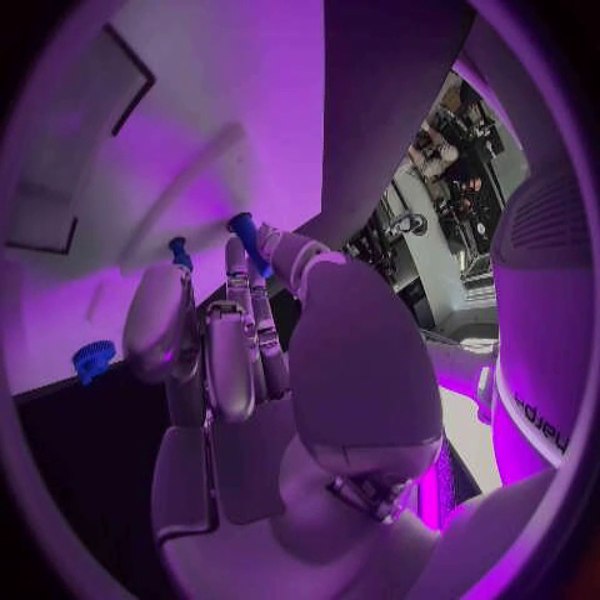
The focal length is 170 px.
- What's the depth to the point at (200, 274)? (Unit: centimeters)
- Roughly 16.5 cm from the viewpoint.
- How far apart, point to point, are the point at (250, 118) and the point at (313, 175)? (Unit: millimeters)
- About 89 mm apart.
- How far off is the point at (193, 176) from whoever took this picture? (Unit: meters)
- 0.071 m from the camera.
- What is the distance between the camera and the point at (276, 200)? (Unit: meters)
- Looks like 0.143 m.
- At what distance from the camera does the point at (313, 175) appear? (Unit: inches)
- Looks like 5.6 in.
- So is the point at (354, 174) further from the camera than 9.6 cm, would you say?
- Yep
